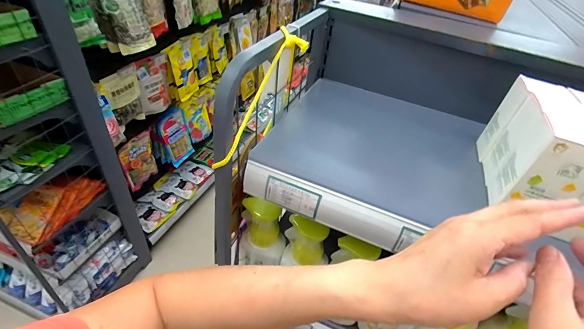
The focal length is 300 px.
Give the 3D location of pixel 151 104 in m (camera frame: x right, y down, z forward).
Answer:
(-0.628, -0.268, 1.356)

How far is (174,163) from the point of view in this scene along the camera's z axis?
1.541 m

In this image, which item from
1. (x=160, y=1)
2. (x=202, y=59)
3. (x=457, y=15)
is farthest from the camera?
(x=202, y=59)

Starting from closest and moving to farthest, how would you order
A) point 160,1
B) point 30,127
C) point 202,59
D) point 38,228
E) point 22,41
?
point 22,41 < point 30,127 < point 38,228 < point 160,1 < point 202,59

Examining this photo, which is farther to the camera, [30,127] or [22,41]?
[30,127]

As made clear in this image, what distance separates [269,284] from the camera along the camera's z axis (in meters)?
0.252

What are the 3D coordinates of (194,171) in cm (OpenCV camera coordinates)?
(-56.7, 4.1, 175.3)

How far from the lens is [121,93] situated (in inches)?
46.37

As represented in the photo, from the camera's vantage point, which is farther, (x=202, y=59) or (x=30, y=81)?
(x=202, y=59)

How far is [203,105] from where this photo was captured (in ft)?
5.226

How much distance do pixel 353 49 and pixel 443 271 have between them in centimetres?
47.3

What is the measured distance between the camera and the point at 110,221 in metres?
1.195

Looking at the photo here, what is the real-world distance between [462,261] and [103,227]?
1298mm

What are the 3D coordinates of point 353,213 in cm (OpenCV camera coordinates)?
(6.8, 5.4, 33.6)

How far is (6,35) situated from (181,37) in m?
0.768

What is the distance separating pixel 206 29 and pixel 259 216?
137.2cm

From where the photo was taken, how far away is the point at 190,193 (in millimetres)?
1627

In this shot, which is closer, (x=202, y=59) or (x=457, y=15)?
(x=457, y=15)

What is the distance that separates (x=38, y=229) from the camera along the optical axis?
0.918 metres

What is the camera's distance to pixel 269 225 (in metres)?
0.459

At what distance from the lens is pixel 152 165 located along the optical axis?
1426 mm

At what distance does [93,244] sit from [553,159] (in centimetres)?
133.0

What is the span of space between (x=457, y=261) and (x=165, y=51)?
4.649 ft
